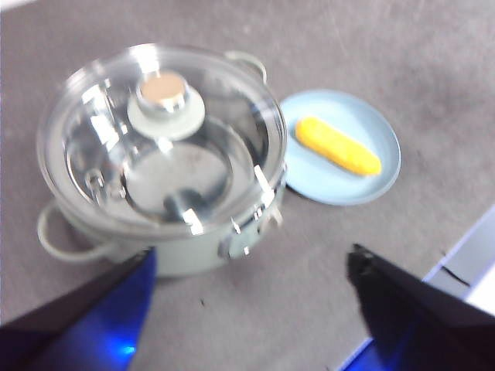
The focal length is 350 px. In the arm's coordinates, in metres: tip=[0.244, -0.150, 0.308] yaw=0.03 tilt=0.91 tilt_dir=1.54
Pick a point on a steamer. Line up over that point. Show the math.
Steamer: pixel (186, 259)
Going straight down, the gripper lands at: (236, 353)
Error right in the picture: about -0.052 m
Error up in the picture: about 0.075 m
Picture right, in the arm's axes = (cos(yaw), sin(yaw)) = (cos(0.03), sin(0.03)) = (1.000, 0.030)
Picture up, in the arm's axes = (-sin(yaw), cos(yaw)) = (-0.030, 1.000)
Move = error right * picture right + error up * picture up = -0.052 * (1.000, 0.030) + 0.075 * (-0.030, 1.000) = (-0.054, 0.073) m
Goal = tip + move = (0.244, -0.150) + (-0.054, 0.073) = (0.190, -0.077) m
Length of the move = sqrt((-0.054)^2 + 0.073^2) = 0.091 m
Lined up already (within 0.02 m)? 0.091 >= 0.02, so no
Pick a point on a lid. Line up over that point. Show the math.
Lid: pixel (233, 101)
Going straight down, the gripper lands at: (236, 353)
Error right in the picture: about -0.010 m
Error up in the picture: about 0.262 m
Picture right, in the arm's axes = (cos(yaw), sin(yaw)) = (cos(0.03), sin(0.03)) = (1.000, 0.030)
Picture up, in the arm's axes = (-sin(yaw), cos(yaw)) = (-0.030, 1.000)
Move = error right * picture right + error up * picture up = -0.010 * (1.000, 0.030) + 0.262 * (-0.030, 1.000) = (-0.018, 0.262) m
Goal = tip + move = (0.244, -0.150) + (-0.018, 0.262) = (0.226, 0.112) m
Length of the move = sqrt((-0.018)^2 + 0.262^2) = 0.263 m
Lined up already (within 0.02 m)? 0.263 >= 0.02, so no
